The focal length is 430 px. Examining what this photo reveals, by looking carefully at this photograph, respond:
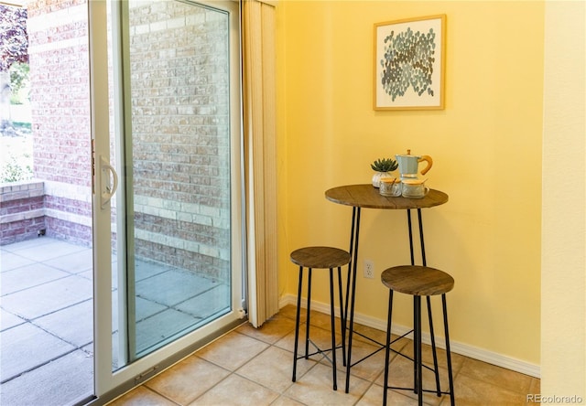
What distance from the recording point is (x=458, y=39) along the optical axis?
2.32 meters

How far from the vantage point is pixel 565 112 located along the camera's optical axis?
109cm

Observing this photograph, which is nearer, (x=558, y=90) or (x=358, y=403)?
(x=558, y=90)

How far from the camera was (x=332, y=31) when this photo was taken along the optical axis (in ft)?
9.01

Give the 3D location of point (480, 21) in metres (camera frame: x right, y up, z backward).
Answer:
(0.97, 0.95, -2.24)

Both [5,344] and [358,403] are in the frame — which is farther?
[5,344]

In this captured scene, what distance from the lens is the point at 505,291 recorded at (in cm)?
232

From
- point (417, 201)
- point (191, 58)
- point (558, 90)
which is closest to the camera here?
point (558, 90)

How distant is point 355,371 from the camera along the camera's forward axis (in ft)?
7.66

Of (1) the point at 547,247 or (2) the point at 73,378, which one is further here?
(2) the point at 73,378

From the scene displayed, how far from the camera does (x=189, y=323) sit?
101 inches

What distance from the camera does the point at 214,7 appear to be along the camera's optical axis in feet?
8.14

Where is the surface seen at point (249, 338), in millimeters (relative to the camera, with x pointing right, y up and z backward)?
(-271, -846, -2678)

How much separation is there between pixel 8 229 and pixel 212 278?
3363mm

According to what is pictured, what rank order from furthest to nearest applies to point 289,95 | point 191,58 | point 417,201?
1. point 289,95
2. point 191,58
3. point 417,201

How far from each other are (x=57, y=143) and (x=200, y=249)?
271cm

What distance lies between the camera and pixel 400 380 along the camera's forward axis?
2.25m

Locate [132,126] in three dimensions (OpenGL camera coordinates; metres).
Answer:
(-0.79, 0.38, -2.12)

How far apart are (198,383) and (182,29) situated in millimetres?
1879

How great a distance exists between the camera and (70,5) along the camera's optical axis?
4.01 metres

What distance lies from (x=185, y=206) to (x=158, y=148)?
0.37 meters

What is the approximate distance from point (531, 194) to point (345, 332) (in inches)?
49.6

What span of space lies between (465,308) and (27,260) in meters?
4.03
